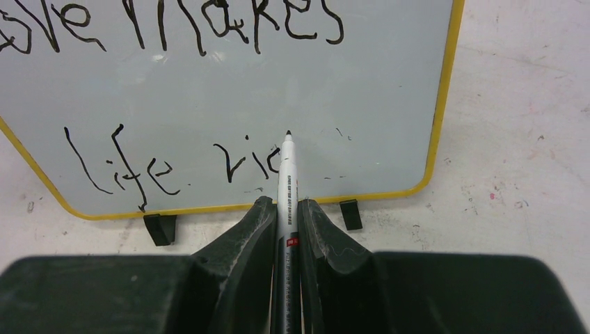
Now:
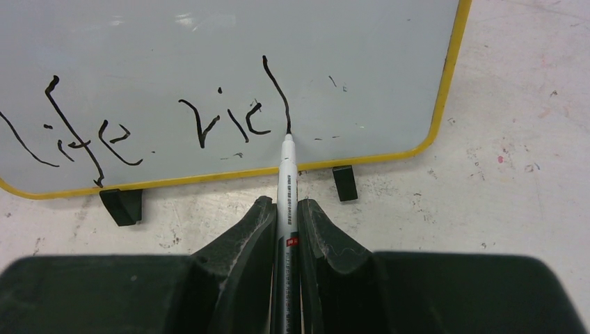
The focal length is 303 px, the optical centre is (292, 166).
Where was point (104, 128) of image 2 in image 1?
[152, 164]
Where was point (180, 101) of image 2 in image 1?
[214, 144]
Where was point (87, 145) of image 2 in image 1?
[137, 177]
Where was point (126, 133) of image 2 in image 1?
[169, 168]
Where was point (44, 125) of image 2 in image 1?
[107, 161]
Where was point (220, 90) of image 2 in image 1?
[247, 137]
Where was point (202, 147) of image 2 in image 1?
[229, 181]
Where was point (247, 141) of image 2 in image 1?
[267, 178]
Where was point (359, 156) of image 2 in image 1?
[363, 194]
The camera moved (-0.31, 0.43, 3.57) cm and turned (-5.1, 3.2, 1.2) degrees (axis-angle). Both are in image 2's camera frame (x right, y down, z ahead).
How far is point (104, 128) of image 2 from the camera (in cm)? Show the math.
In image 1: (152, 164)
Lens distortion: small
Corrected for the turn = (152, 164) rotated by (5.1, -3.2, -1.2) degrees = (130, 140)
Disparity in x = 130 − 104 = 26 px
Pixels from centre = 130 − 292 = -162 px
Depth = (focal length × move right − pixels from centre × move ahead) / disparity = (303 × (-0.31) − (-162) × 3.57) / 26 = (-93.93 − (-578.34)) / 26 = 484.41 / 26 = 18.6 cm
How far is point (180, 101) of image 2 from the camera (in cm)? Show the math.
In image 1: (214, 144)
Lens distortion: small
Corrected for the turn = (214, 144) rotated by (5.1, -3.2, -1.2) degrees = (194, 118)
Disparity in y = 118 − 101 = 17 px
Pixels from centre = 118 − 166 = -48 px
Depth = (focal length × move down − pixels from centre × move ahead) / disparity = (303 × 0.43 − (-48) × 3.57) / 17 = (130.29 − (-171.36)) / 17 = 301.65 / 17 = 17.7 cm
